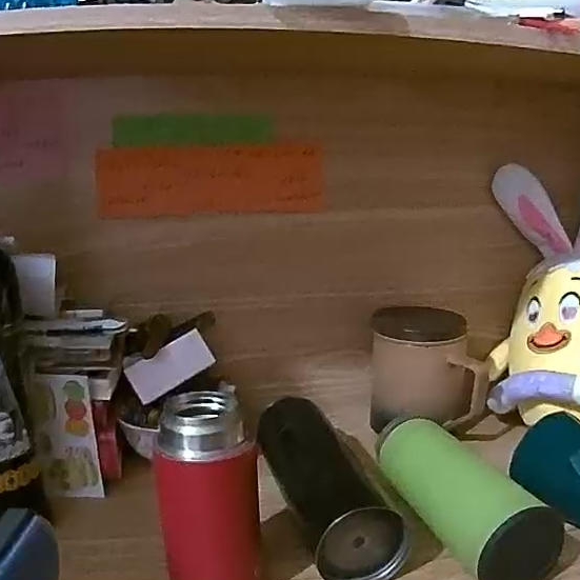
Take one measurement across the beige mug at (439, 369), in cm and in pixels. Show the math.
Real size ≈ 10.8 cm
Edge pixels: (372, 369), (488, 369)
Apparent size = 488 - 372 = 116 px
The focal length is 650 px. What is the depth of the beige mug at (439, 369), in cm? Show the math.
Depth = focal length × real size / apparent size = 650 × 10.8 / 116 = 60.5 cm
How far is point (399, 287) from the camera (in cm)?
65.3
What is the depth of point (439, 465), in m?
0.448
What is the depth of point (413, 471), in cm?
46.4
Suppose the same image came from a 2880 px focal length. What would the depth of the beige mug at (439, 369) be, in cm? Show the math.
Depth = focal length × real size / apparent size = 2880 × 10.8 / 116 = 268.1 cm
